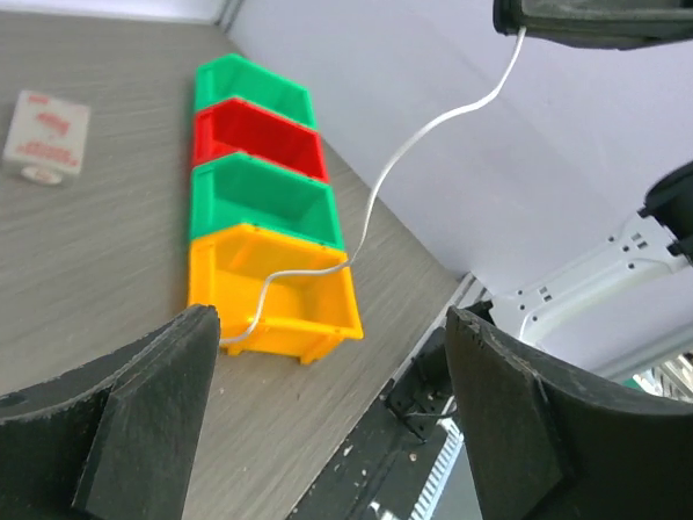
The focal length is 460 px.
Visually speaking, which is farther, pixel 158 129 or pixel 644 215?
pixel 158 129

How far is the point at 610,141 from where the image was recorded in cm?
69.1

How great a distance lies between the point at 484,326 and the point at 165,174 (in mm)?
548

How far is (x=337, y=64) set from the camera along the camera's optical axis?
0.862 meters

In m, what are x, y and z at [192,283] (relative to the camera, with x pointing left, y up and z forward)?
(0.158, -0.024, 0.467)

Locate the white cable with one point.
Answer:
(373, 194)

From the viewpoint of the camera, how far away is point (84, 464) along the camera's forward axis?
2.75 inches

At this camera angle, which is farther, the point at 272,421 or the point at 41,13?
the point at 41,13

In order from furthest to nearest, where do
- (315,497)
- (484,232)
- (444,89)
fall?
(484,232) > (444,89) > (315,497)

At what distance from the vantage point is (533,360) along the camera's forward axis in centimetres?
9.7

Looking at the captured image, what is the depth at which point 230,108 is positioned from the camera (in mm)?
637

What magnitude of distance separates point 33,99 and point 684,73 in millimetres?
823

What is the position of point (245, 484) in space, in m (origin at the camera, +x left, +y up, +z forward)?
(0.093, -0.205, 0.412)

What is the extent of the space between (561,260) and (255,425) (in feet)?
1.954

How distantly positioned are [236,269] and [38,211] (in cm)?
21.0

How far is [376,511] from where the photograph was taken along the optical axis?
1.539ft

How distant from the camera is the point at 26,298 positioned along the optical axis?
396 millimetres

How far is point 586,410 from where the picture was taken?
0.067 m
